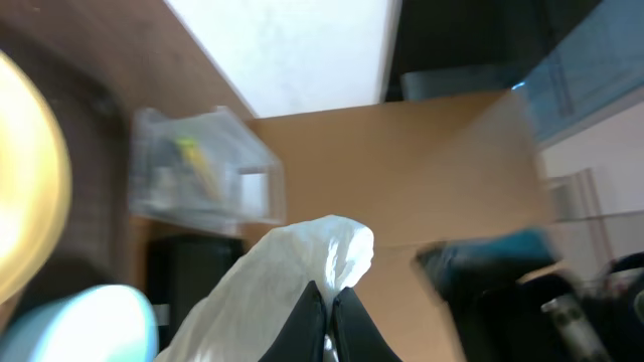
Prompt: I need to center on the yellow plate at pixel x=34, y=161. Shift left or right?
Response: For the yellow plate at pixel x=34, y=161, it's left.

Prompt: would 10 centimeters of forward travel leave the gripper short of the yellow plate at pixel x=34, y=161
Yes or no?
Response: yes

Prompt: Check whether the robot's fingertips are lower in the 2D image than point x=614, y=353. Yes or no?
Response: No.

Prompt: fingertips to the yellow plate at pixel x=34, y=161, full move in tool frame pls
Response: Move the gripper 22.8 centimeters left, 2.6 centimeters down and 16.4 centimeters forward.

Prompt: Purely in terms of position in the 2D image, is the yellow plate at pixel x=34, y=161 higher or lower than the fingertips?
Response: The yellow plate at pixel x=34, y=161 is higher in the 2D image.

